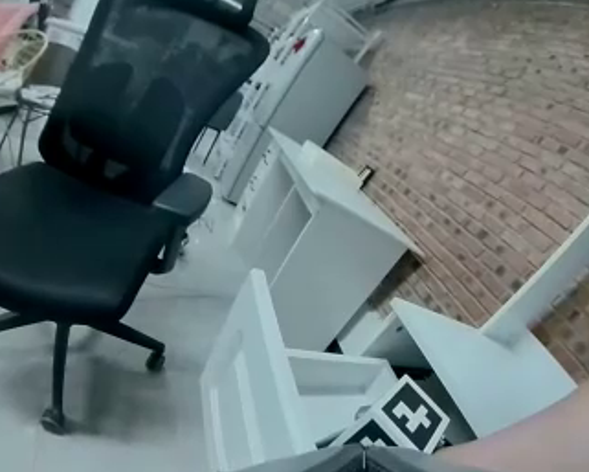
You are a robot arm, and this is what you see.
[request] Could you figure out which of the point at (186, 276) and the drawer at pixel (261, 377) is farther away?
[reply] point at (186, 276)
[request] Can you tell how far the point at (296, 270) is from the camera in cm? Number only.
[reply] 105.3
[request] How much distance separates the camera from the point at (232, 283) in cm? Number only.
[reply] 154.9
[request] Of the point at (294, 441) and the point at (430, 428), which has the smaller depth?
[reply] point at (294, 441)
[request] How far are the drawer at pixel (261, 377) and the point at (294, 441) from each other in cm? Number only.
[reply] 6.9
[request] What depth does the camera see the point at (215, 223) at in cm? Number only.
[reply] 206.6
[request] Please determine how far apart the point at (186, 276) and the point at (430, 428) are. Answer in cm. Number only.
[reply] 140.7
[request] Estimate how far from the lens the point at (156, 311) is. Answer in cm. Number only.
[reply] 112.9
